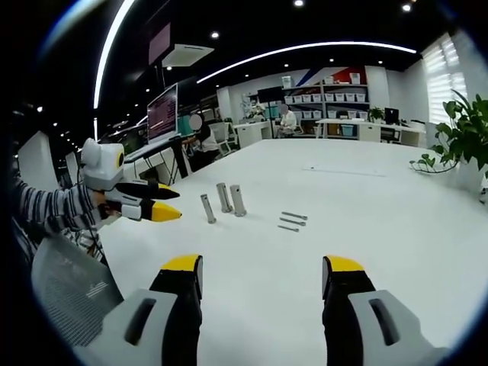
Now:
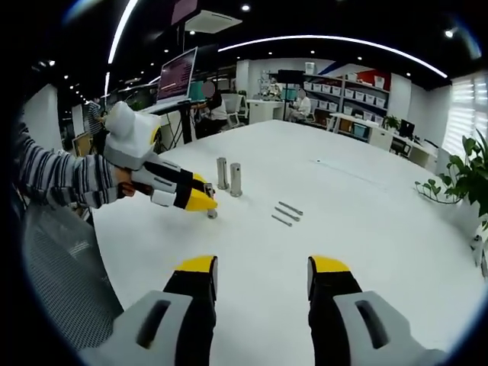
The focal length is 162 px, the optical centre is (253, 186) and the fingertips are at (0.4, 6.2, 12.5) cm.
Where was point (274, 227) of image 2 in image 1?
[281, 235]
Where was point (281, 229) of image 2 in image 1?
[288, 236]
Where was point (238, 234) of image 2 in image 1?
[248, 248]
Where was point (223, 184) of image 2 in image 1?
[227, 207]
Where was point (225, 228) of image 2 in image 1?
[232, 245]
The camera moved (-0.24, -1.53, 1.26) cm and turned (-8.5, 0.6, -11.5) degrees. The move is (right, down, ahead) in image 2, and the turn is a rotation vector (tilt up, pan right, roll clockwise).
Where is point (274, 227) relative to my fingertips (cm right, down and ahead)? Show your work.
Same point in image 1: (281, 235)
Lens distortion: too large to triangulate
Depth by eye ≈ 25.5 cm
Right of the camera = (x − centre x) × depth / focal length = (274 − 253) × 25.5 / 162 = 3.3 cm
Down from the camera = (y − centre y) × depth / focal length = (227 − 186) × 25.5 / 162 = 6.5 cm
From the fingertips = (right, down, depth) − fingertips = (3.3, 6.5, 25.5) − (0.4, 6.2, 12.5) = (2.9, 0.3, 13.0) cm
Would closing now pinch that exact spot? no
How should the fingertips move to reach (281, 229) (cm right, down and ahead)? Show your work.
Same point in image 1: (288, 236)
Lens distortion: too large to triangulate
Depth by eye ≈ 25.0 cm
Right of the camera ≈ 4.5 cm
Down from the camera ≈ 6.9 cm
From the fingertips = (right, down, depth) − fingertips = (4.5, 6.9, 25.0) − (0.4, 6.2, 12.5) = (4.1, 0.7, 12.5) cm
Would closing now pinch that exact spot? no
